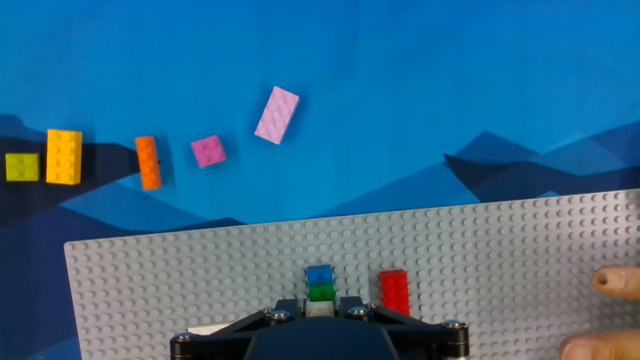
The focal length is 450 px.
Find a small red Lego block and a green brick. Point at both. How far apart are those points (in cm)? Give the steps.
Small red Lego block: at (394, 285), depth ≈ 29.4 cm
Green brick: at (321, 290), depth ≈ 28.7 cm
Offset in the image plane ≈ 4.8 cm
Depth offset = 29.4 − 28.7 = 0.7 cm
Total distance = √(offset in the image plane² + depth offset²) = √(4.8² + 0.7²) = 4.9 cm
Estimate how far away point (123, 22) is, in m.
0.275
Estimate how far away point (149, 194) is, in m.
0.289
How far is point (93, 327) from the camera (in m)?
0.295
